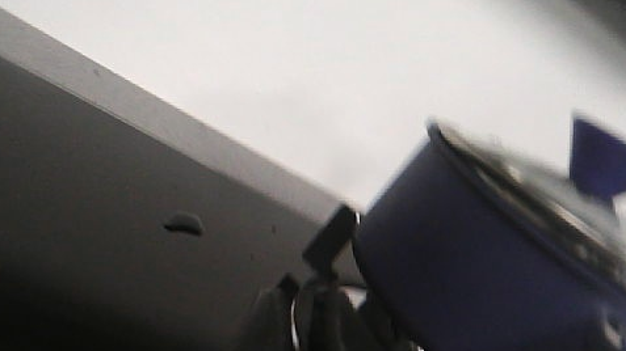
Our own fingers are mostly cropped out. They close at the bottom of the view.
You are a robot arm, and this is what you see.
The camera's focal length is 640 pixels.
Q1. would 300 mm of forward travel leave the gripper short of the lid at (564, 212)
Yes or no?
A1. No

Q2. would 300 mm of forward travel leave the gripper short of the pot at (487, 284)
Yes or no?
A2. No

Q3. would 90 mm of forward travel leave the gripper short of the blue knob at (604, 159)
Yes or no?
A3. Yes

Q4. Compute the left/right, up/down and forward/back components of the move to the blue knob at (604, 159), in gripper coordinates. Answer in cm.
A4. right by 15.6, down by 4.8, forward by 21.1

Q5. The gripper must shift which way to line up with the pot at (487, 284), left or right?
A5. right

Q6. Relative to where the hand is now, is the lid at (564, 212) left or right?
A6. right

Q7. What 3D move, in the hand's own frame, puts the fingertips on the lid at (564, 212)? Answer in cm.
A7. right by 11.8, down by 5.4, forward by 16.0

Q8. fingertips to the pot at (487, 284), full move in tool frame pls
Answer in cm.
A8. right by 8.8, down by 9.1, forward by 16.2

